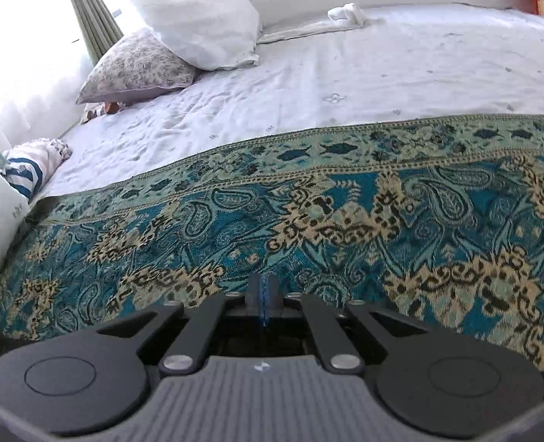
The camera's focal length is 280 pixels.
I need the depth offset of the point at x=454, y=11 relative to the point at x=145, y=215, please.
(1) 64 centimeters
(2) 26 centimeters
(3) 40 centimeters
=> 3
How far is the point at x=106, y=280 from me, looking through this camera?
(1) 25 centimeters
(2) 52 centimeters
(3) 108 centimeters
=> 1
Find which of the point at x=321, y=4 and the point at x=109, y=281 lies farther from the camera.
(1) the point at x=321, y=4
(2) the point at x=109, y=281
=> 1
Which is the far one, the point at x=328, y=111 or the point at x=212, y=420?
(1) the point at x=212, y=420
(2) the point at x=328, y=111
=> 2
I want to know how far the point at x=145, y=215 is from the point at x=109, y=281.
(1) 5 centimeters
(2) 17 centimeters
(3) 9 centimeters
=> 3
